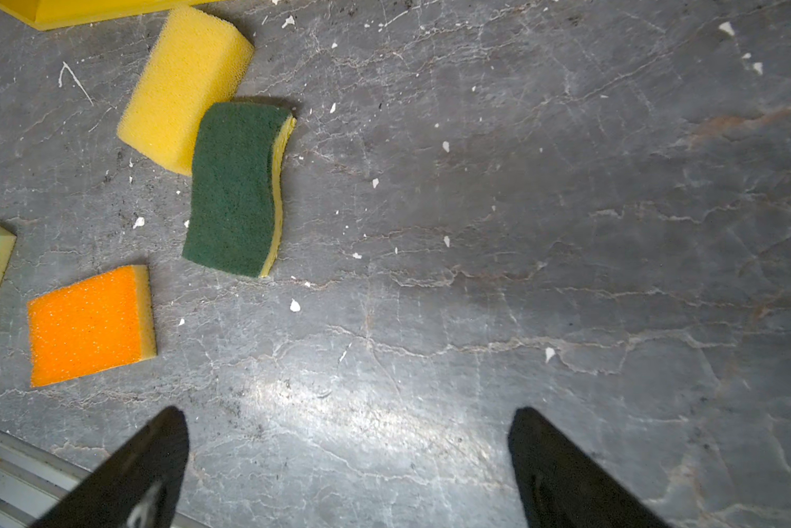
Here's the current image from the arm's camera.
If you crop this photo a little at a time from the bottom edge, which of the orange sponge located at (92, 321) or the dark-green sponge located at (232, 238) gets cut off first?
The orange sponge.

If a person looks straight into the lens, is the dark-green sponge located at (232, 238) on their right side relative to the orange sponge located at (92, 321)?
No.

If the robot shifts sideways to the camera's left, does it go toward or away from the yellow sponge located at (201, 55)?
Toward.

